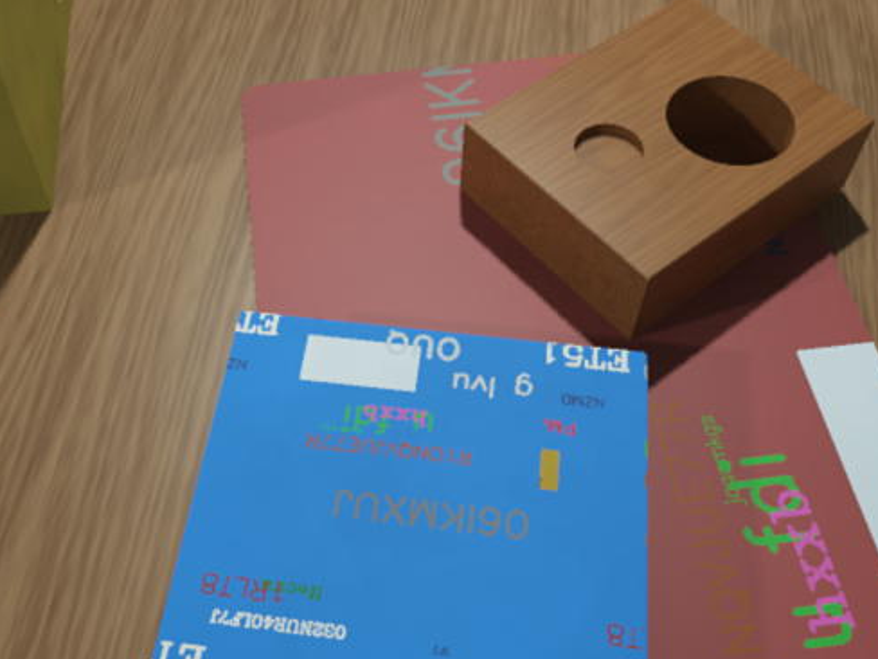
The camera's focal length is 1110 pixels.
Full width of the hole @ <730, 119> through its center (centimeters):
4
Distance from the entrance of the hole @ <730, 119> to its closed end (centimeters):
3
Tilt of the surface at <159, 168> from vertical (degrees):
90
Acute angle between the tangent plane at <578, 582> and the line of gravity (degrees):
90
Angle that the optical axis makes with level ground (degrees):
55
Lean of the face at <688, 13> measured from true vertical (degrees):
90
